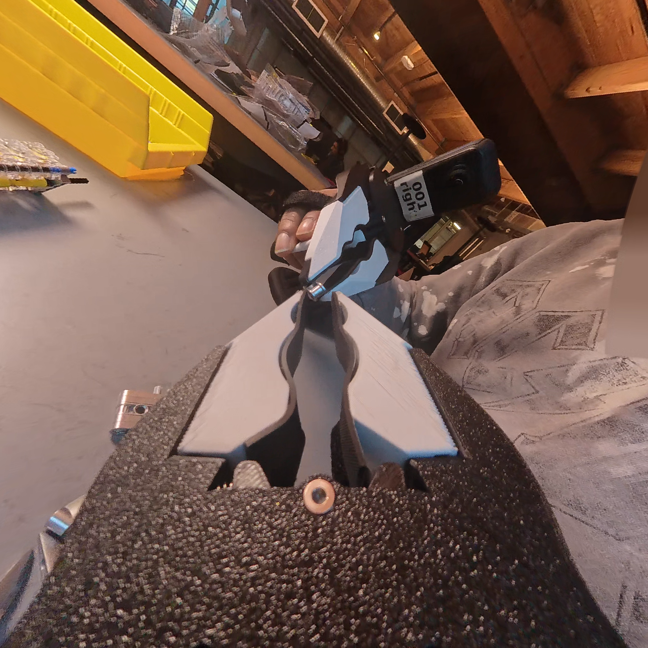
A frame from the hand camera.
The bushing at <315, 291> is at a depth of 153 mm.
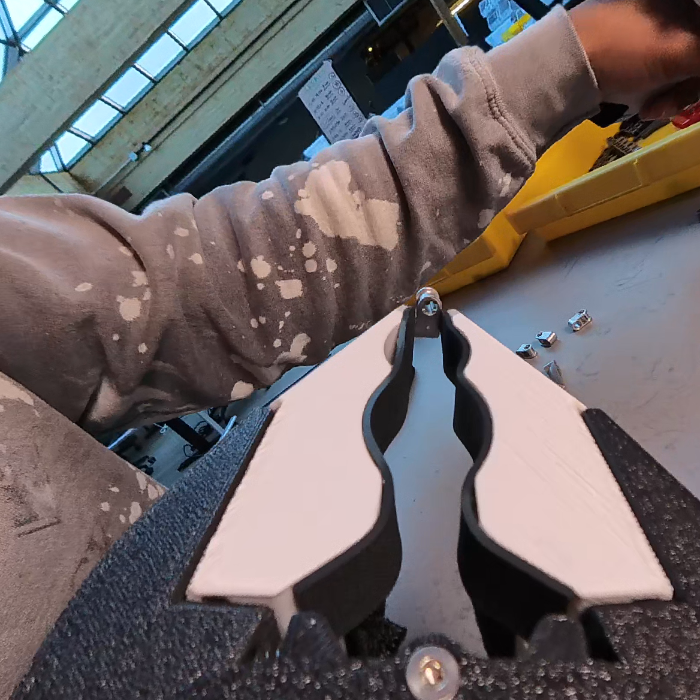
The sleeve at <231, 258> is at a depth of 374 mm.
